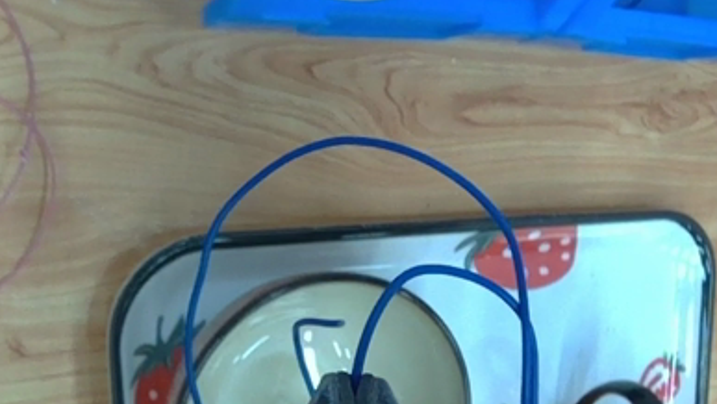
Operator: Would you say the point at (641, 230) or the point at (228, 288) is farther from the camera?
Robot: The point at (641, 230)
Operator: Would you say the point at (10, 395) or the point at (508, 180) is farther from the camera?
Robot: The point at (508, 180)
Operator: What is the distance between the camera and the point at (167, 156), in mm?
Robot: Around 345 mm
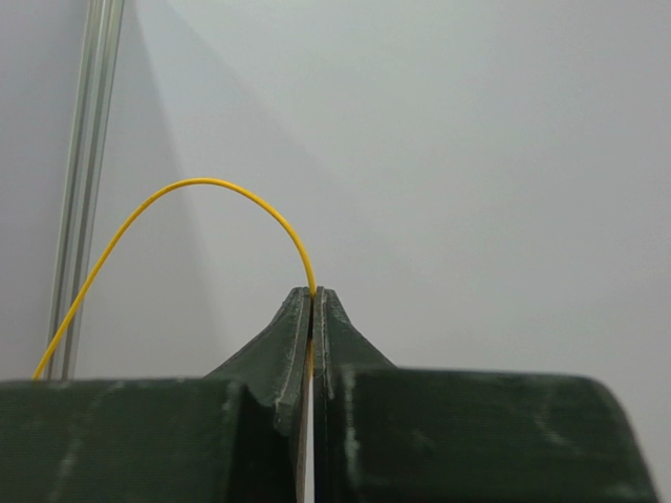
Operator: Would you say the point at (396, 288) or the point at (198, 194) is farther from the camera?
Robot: The point at (198, 194)
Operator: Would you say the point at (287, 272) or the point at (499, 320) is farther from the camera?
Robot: The point at (287, 272)
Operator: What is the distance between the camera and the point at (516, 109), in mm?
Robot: Around 398 mm
